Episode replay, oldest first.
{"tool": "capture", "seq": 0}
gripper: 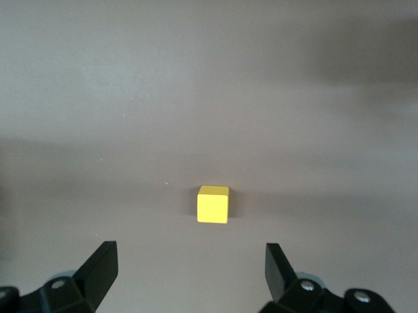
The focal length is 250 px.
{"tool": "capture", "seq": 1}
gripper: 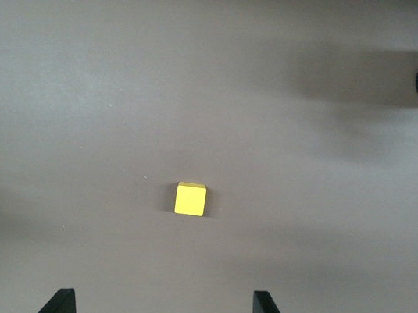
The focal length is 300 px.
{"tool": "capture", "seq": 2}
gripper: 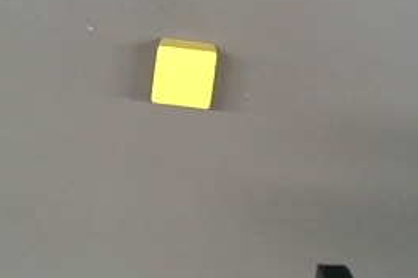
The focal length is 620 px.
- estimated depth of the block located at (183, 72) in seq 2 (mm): 515
